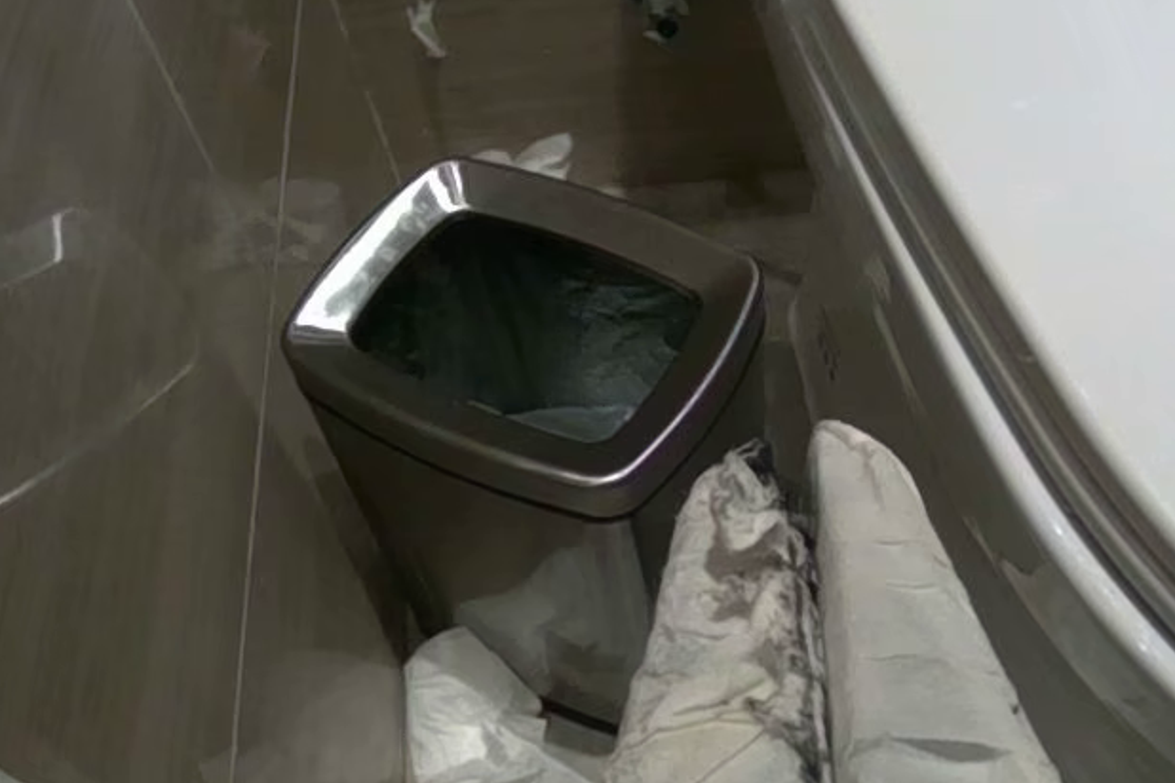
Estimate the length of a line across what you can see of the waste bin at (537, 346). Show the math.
Real span ≈ 29.4 cm
Endpoints: (413, 603), (610, 198)
Span in pixels = sqrt((610 - 413)^2 + (603 - 198)^2) = 450 px
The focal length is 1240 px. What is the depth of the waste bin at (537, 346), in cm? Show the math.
Distance = focal length * real span / span in pixels = 1240 * 29.4 / 450 = 81.0 cm
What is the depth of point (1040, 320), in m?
0.425
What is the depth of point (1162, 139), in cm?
46.0
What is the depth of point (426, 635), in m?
0.879
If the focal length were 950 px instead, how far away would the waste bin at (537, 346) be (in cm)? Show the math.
Distance = focal length * real span / span in pixels = 950 * 29.4 / 450 = 62.1 cm
